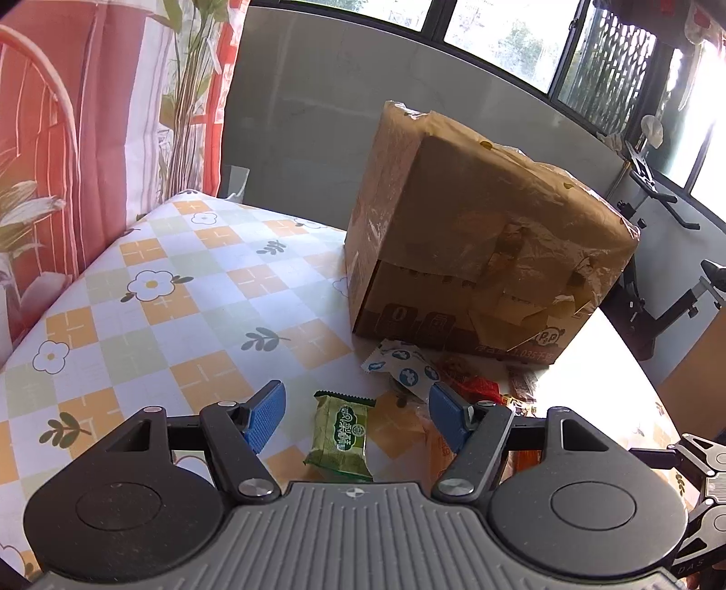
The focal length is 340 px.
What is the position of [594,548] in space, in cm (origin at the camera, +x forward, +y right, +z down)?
(3.5, 4.1, 4.1)

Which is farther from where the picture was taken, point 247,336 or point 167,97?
point 167,97

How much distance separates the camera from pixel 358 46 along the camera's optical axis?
3.502 ft

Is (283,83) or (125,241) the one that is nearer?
(125,241)

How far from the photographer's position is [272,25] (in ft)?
3.178

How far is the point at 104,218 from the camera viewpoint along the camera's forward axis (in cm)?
35.9

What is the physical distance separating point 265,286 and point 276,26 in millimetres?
1260

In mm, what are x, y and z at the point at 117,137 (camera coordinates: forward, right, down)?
(323, -312, -223)

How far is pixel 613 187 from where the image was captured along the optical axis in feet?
4.978

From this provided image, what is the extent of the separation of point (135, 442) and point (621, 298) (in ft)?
5.678

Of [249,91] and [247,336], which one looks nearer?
[247,336]

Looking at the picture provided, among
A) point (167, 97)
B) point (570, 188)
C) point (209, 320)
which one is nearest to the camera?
point (570, 188)

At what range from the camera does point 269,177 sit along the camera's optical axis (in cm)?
140.4

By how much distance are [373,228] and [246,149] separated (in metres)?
1.257

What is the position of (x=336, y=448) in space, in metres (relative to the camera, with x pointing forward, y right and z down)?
(0.229, -0.014, 0.100)

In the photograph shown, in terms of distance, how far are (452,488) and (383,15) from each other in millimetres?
1677

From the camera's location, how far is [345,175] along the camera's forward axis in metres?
1.443

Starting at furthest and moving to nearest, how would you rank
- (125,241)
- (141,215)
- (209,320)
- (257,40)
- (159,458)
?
(257,40) > (141,215) > (125,241) > (209,320) > (159,458)

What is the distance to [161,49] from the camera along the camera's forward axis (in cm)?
31.7

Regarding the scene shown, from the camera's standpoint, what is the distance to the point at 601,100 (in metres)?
1.354

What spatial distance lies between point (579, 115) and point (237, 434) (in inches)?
83.71

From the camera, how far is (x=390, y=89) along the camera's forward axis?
1.198m

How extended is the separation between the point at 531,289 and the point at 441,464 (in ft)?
0.642
